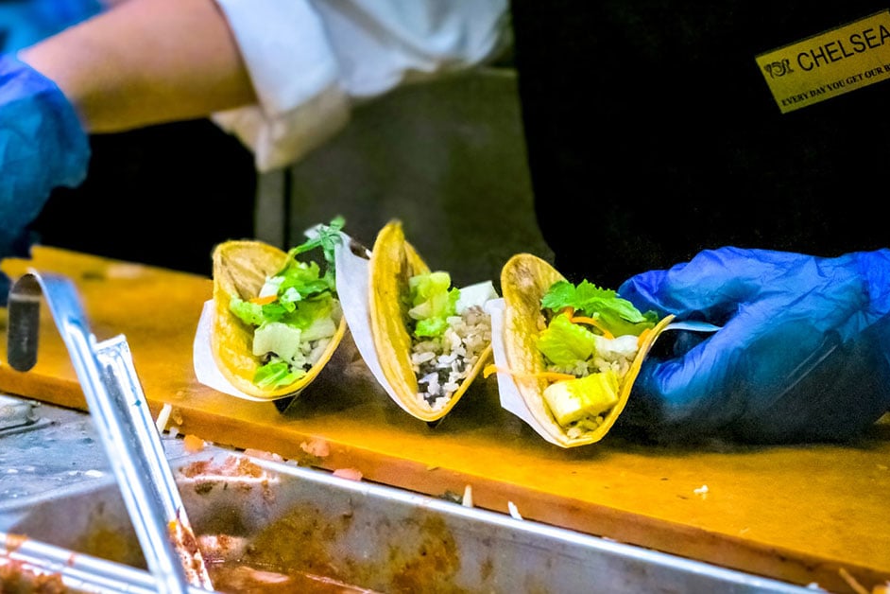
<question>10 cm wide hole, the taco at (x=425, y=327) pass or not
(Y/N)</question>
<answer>Y.</answer>
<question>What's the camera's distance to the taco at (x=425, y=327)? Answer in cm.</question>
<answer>Its depth is about 83.9 cm.</answer>
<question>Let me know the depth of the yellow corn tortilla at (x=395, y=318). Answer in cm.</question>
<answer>It's roughly 83.8 cm from the lens.</answer>
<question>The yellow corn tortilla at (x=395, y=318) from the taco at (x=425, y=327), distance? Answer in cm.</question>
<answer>1.5 cm</answer>
